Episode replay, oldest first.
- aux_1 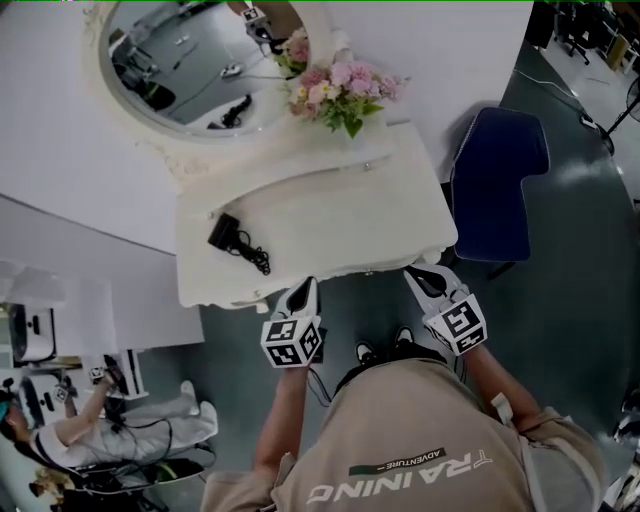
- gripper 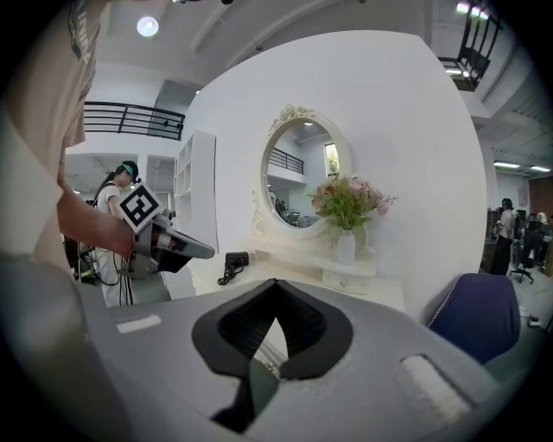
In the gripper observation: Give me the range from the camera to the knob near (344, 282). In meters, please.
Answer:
0.391
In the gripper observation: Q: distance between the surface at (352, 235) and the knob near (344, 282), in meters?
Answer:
0.166
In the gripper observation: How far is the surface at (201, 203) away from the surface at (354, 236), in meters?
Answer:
1.255
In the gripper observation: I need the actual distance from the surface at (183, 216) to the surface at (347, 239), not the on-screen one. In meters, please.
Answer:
1.852
